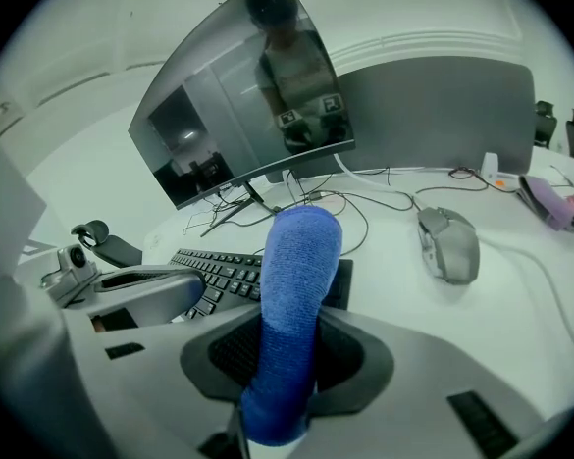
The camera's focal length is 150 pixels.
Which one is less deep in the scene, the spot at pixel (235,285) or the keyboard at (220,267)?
The spot at pixel (235,285)
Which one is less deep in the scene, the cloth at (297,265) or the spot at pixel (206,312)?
The cloth at (297,265)
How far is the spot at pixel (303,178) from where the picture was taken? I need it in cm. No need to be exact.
48 centimetres
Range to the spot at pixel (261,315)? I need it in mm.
85 millimetres
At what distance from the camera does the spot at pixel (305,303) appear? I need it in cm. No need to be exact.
8 centimetres
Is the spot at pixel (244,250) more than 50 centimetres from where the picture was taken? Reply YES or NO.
NO
